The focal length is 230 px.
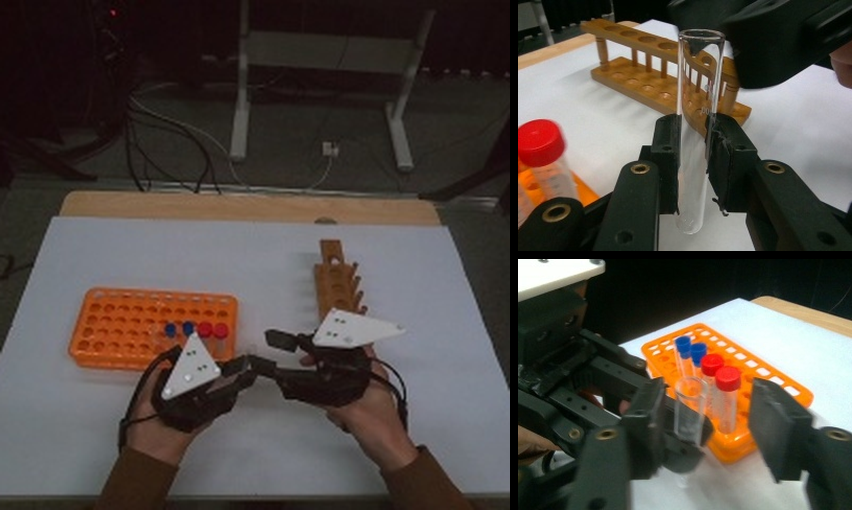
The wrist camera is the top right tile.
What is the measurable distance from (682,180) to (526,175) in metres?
0.139

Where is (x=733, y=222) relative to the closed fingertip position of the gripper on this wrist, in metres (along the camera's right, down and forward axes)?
(0.039, 0.077, 0.086)

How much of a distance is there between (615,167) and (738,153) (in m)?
0.189

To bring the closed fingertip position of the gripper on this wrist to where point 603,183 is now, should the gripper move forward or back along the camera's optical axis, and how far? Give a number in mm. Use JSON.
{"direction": "forward", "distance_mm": 104}

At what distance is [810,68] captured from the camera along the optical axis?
432 mm

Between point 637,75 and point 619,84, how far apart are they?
0.117 feet

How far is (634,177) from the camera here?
0.066m

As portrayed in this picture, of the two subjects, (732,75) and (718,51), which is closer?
(718,51)

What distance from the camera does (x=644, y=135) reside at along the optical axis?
0.891ft

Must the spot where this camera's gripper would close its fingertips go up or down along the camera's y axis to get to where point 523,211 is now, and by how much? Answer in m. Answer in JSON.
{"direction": "down", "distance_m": 0.033}

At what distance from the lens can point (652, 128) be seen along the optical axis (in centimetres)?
28.2

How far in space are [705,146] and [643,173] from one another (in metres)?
0.025

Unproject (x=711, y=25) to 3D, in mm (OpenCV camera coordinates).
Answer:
(12, -46, 105)

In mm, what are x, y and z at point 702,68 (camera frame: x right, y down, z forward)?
(5, -16, 64)

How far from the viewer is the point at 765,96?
13.88 inches

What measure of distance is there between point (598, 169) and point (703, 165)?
0.570ft

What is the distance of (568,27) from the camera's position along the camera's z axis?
2.099m

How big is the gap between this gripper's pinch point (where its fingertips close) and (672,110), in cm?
18.0

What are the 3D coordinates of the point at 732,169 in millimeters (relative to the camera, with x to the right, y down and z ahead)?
(15, 14, 73)

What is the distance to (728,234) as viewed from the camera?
0.192m

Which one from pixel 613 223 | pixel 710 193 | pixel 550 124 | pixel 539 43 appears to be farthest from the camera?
pixel 539 43

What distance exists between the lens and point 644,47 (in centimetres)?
26.2

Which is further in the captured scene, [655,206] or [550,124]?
[550,124]

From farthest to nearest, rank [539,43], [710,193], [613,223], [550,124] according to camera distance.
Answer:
1. [539,43]
2. [710,193]
3. [550,124]
4. [613,223]

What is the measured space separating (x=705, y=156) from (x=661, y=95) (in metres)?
0.234

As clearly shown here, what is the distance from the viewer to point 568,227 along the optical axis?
0.052 metres

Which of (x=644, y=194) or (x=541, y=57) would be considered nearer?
(x=644, y=194)
